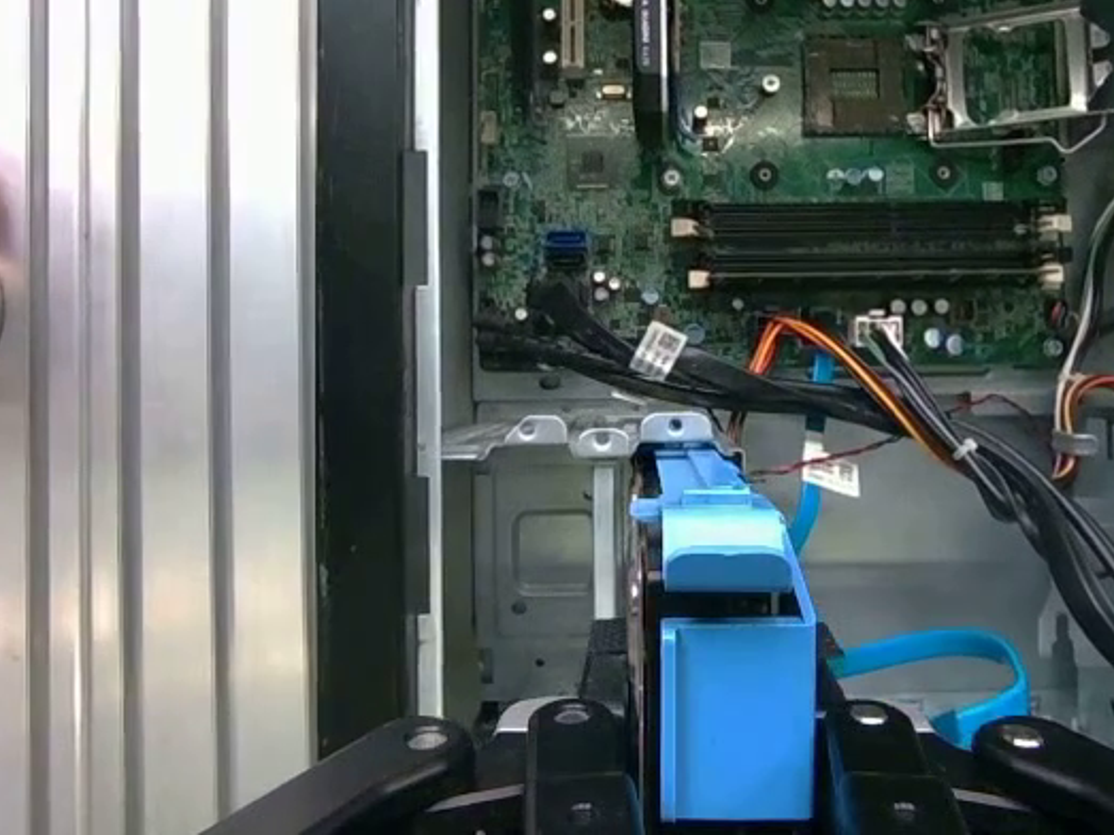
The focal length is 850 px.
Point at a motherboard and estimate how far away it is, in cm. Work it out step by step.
Position in the image: (827, 69)
Edge pixels: (478, 92), (1093, 92)
Size in the image = 1093 − 478 = 615 px
Real size ≈ 24.5 cm
Depth = focal length × real size ÷ size in the image = 850 × 24.5 ÷ 615 = 33.9 cm
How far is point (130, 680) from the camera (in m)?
0.361
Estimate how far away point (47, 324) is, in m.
0.366
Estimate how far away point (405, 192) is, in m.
0.196
